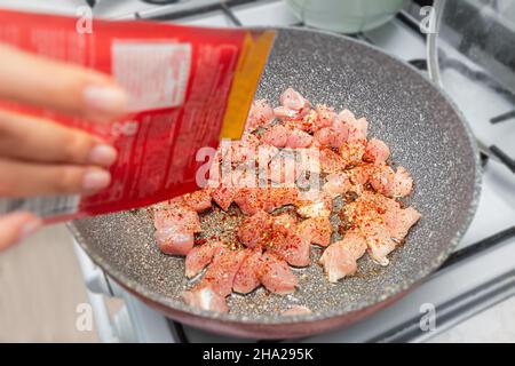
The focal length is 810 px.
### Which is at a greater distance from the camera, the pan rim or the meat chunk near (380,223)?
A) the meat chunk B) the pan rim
A

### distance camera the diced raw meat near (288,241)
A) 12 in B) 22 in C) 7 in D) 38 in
B

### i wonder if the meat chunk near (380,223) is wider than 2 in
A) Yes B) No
B

